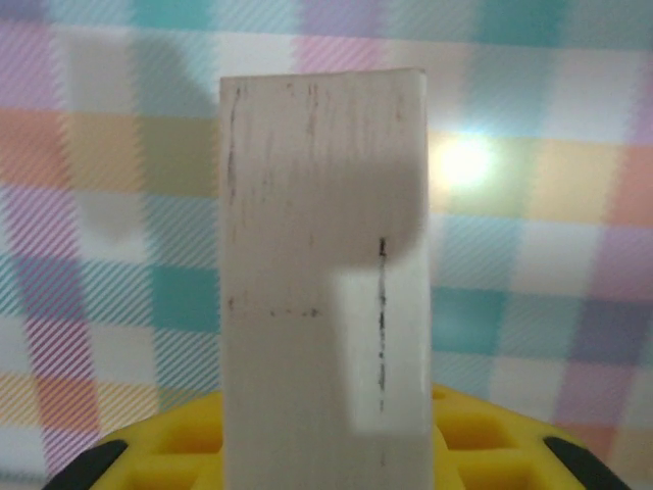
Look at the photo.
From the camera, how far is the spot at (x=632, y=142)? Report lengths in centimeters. I'd say 42.8 centimeters.
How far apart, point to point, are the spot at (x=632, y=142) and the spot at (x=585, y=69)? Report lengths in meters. Close to 0.095 meters.
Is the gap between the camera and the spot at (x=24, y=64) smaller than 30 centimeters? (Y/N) N.
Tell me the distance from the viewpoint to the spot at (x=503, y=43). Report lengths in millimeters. Its depth is about 410 millimeters.
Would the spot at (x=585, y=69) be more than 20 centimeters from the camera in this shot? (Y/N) Y.
